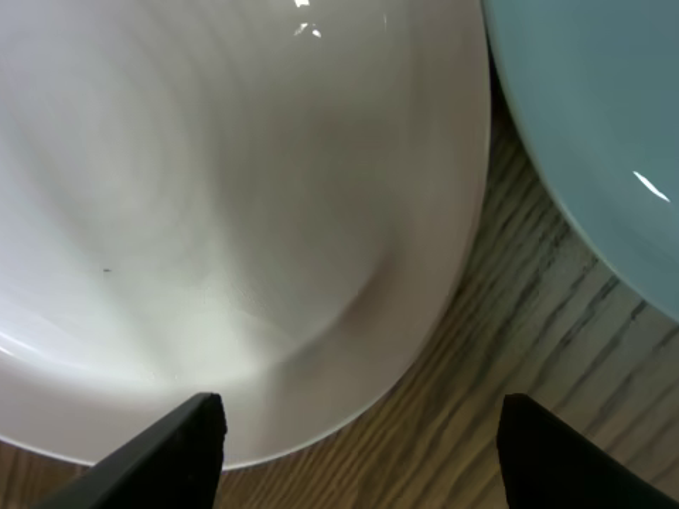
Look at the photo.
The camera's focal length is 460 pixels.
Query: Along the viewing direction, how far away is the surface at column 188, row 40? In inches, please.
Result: Maybe 3.8 in.
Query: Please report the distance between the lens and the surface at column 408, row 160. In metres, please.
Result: Approximately 0.102 m.
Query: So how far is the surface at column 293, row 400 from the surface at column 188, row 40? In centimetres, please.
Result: Straight line: 9.8 cm.
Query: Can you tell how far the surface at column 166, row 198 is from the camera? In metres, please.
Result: The surface at column 166, row 198 sits about 0.115 m away.
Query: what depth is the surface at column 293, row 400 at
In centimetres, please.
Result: Around 13.5 cm.
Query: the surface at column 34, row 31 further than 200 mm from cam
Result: nope
